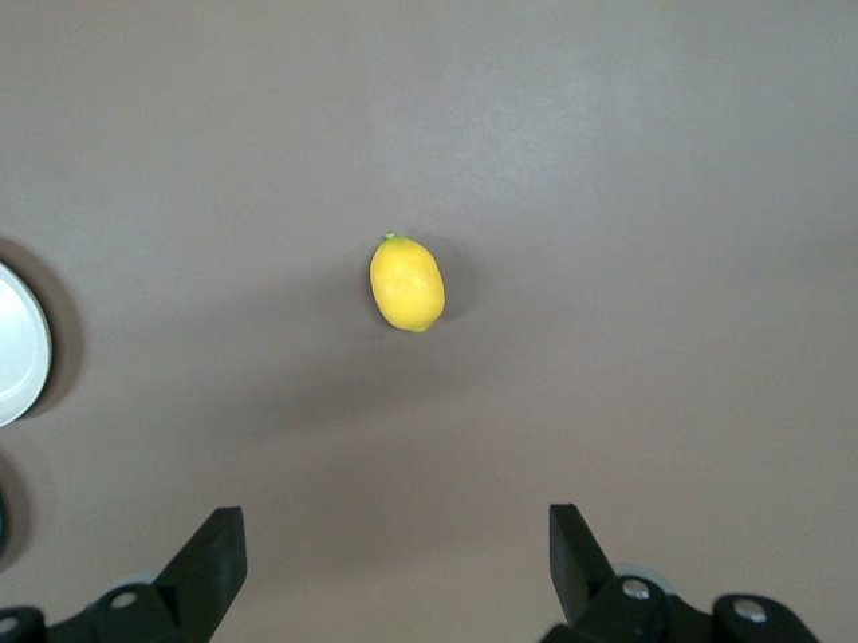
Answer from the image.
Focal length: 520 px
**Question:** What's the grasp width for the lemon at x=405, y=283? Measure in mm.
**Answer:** approx. 71 mm

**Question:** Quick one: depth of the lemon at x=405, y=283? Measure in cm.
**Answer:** approx. 44.1 cm

